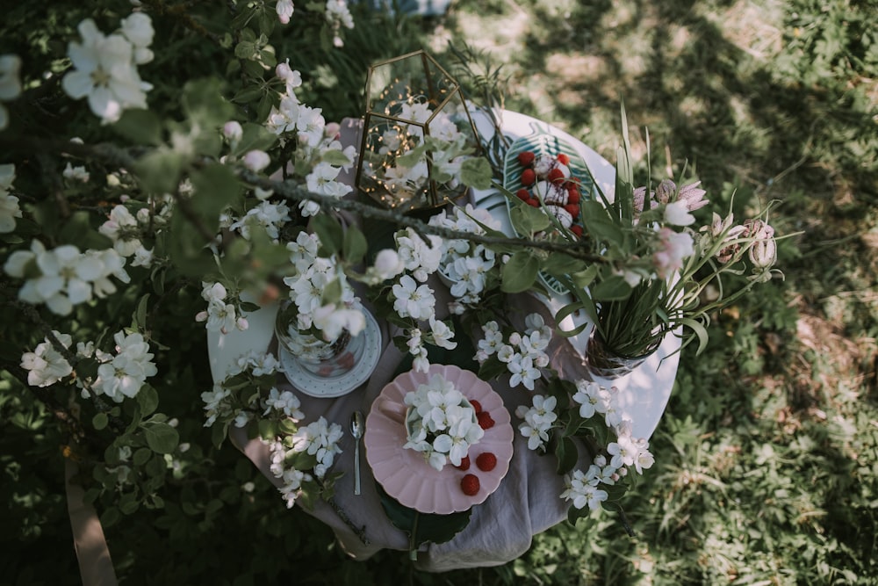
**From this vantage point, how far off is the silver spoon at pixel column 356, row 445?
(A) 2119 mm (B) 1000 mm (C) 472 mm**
(B)

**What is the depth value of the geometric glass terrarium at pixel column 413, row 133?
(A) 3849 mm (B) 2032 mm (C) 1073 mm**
(C)

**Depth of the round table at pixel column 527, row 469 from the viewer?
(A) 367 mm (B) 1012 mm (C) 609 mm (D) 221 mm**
(B)

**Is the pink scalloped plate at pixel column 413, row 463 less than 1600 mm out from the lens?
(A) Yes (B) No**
(A)

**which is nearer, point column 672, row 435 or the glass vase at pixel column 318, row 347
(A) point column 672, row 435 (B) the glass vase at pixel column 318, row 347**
(B)

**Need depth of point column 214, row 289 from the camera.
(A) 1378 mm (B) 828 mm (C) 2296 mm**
(B)

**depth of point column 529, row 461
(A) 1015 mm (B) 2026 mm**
(A)

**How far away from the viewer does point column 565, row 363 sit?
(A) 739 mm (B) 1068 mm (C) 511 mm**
(B)

